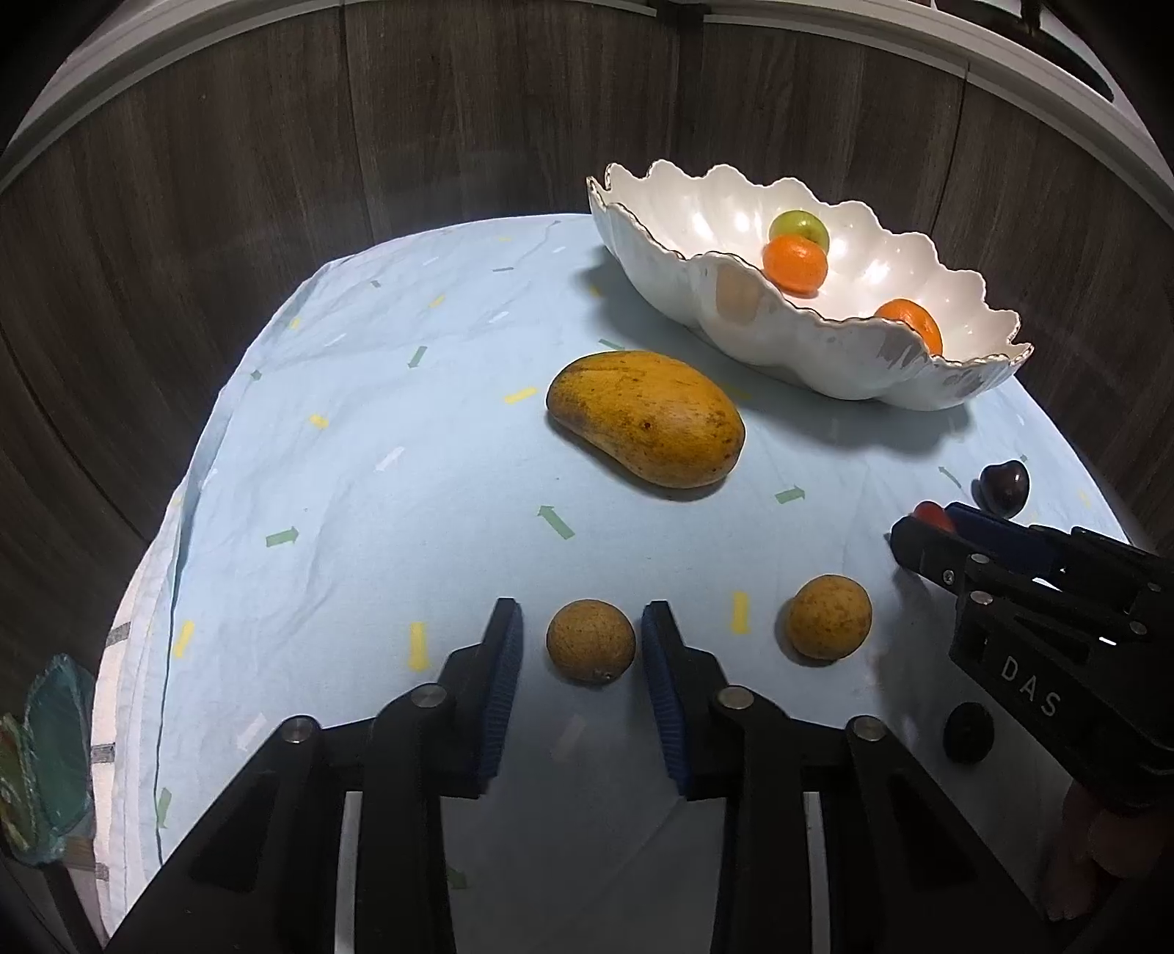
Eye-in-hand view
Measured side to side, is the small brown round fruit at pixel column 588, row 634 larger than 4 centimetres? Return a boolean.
False
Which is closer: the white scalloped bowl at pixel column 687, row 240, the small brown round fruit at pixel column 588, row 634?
The small brown round fruit, I think.
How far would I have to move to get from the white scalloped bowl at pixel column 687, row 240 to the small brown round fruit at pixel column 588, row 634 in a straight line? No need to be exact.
~30 centimetres
